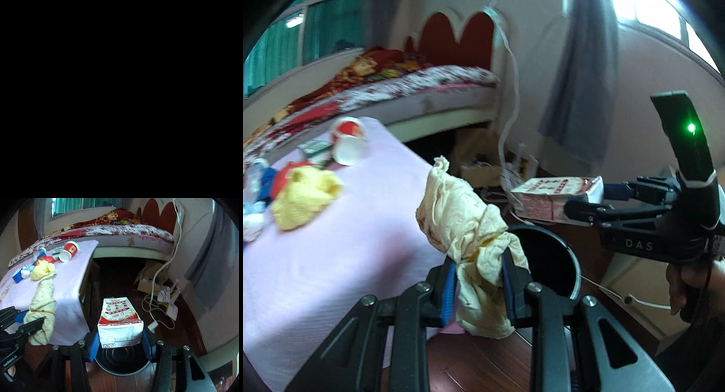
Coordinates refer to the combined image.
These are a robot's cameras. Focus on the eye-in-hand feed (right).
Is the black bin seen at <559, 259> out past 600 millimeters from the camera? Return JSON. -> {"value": false}
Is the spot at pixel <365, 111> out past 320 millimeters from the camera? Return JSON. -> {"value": true}
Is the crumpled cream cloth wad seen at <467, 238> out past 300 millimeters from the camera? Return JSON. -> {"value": false}
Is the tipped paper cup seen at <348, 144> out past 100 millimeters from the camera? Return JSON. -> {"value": true}
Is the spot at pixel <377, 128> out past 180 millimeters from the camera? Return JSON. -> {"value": true}
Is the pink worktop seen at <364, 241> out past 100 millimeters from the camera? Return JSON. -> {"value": true}
